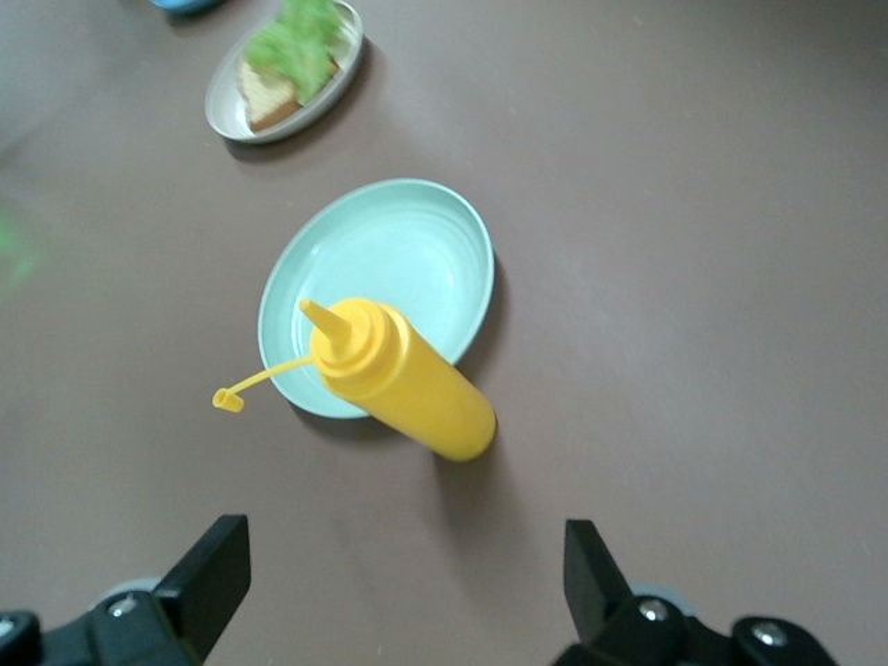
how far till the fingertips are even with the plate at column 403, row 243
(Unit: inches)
Close to 11 in.
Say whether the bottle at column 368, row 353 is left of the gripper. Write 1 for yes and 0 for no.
1
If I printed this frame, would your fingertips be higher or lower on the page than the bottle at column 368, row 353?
The fingertips are lower in the frame.
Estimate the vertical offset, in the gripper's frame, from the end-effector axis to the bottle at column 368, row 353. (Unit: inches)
You'd move 2 in up.
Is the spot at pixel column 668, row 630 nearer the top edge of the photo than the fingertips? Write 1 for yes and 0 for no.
0.
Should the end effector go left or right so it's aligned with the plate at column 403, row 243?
Pretty sure it's left.
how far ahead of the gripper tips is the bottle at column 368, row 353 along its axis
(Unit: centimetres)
It's 6 cm.
